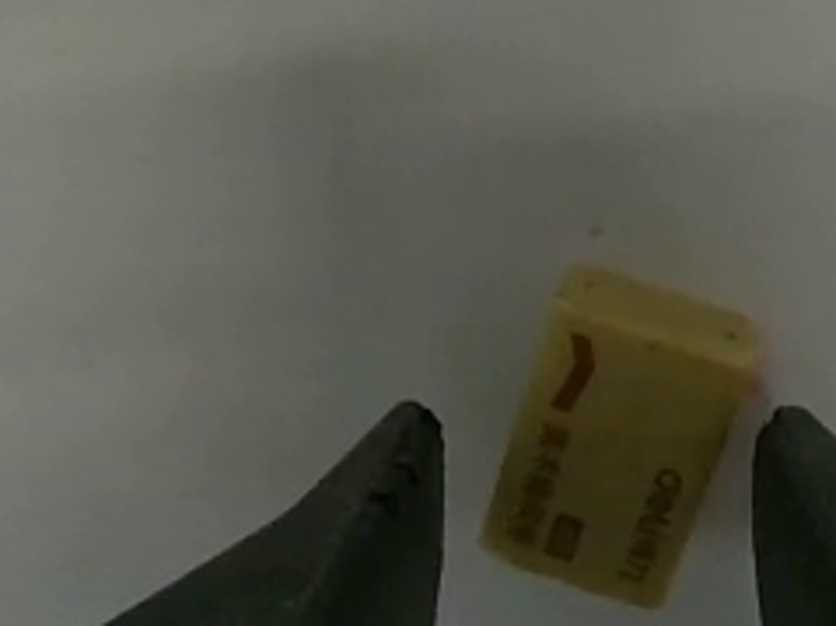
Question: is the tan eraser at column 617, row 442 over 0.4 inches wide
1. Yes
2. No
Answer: 1

